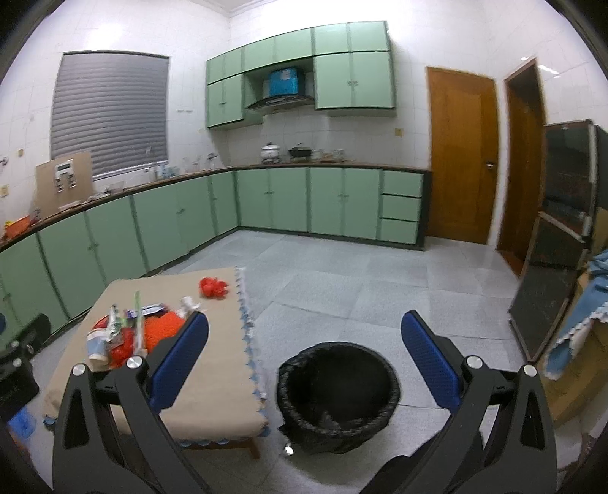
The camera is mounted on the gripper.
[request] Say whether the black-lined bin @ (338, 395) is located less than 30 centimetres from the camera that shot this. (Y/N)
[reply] N
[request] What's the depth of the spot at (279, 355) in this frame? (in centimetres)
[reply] ~102.6 centimetres
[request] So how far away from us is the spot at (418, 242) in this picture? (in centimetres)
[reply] ~203.0 centimetres
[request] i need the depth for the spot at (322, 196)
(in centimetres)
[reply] ~224.6 centimetres
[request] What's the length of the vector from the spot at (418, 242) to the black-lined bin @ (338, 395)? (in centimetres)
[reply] ~172.6 centimetres
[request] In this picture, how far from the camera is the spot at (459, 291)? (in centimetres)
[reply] ~141.2 centimetres
